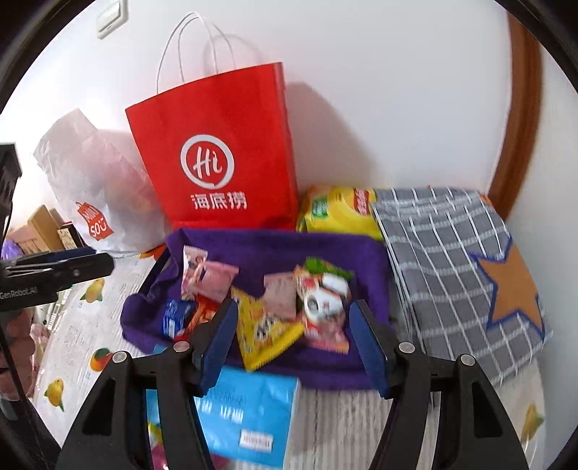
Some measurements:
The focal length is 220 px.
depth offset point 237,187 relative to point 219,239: -0.05 m
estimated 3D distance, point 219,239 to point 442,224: 0.37 m
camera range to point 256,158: 0.27 m
